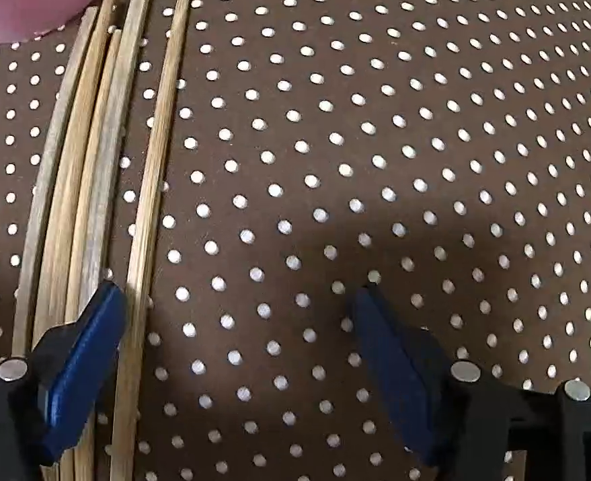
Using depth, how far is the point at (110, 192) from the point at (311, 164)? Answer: 0.066 meters
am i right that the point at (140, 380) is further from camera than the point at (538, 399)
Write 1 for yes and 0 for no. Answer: 1
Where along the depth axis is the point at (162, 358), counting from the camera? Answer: 0.120 meters
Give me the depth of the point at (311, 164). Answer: 0.131 meters
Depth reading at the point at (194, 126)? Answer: 0.131 meters
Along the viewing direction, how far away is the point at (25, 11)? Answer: 0.116 meters
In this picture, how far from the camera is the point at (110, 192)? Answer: 0.123 meters
